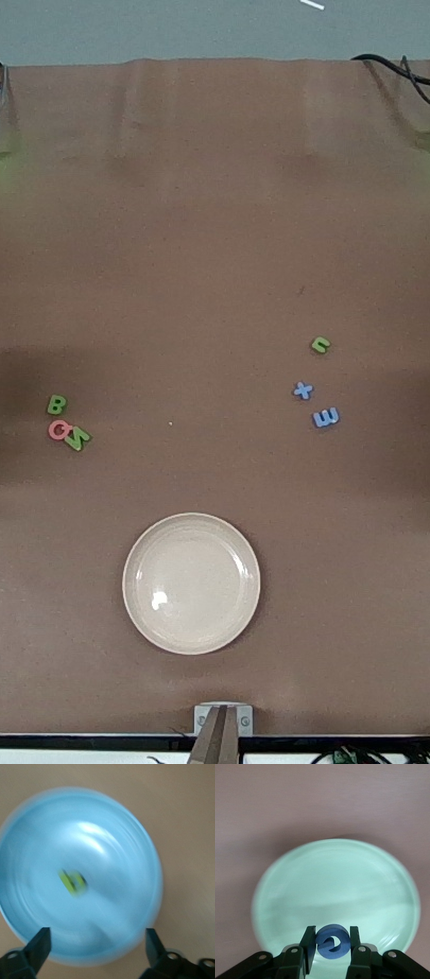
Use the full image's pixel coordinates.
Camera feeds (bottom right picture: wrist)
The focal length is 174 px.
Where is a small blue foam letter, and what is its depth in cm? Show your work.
Location: (332, 942)
Opposite edges: (329, 925), (336, 958)
Span in pixels = sqrt((336 - 329)^2 + (958 - 925)^2) = 34 px
Physical span: about 2.9 cm
Distance from the camera = focal length * physical span / span in pixels = 174 * 2.9 / 34 = 14.8 cm
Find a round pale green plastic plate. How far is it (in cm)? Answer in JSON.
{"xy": [334, 885], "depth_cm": 22.1}
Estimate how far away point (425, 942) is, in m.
0.251
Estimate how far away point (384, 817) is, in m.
0.204
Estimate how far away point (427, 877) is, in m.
0.225
